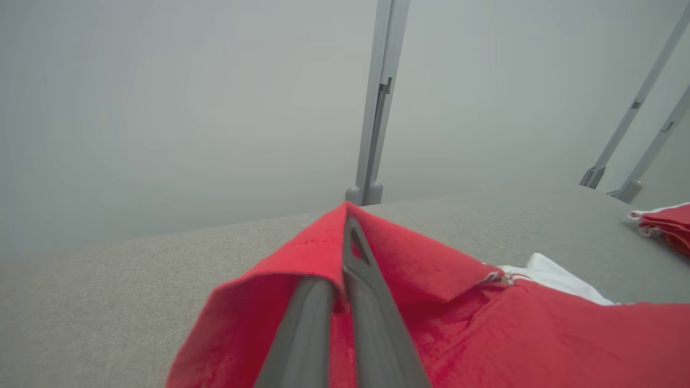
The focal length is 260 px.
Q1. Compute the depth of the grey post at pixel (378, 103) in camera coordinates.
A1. roughly 605 mm

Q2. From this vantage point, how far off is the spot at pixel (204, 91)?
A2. roughly 464 mm

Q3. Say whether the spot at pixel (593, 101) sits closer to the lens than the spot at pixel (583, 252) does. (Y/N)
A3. N

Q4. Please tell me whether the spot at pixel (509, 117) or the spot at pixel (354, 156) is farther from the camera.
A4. the spot at pixel (509, 117)

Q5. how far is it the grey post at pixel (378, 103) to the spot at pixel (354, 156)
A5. roughly 133 mm

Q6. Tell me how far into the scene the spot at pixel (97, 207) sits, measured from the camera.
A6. roughly 496 mm

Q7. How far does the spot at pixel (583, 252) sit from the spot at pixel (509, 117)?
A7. roughly 548 mm

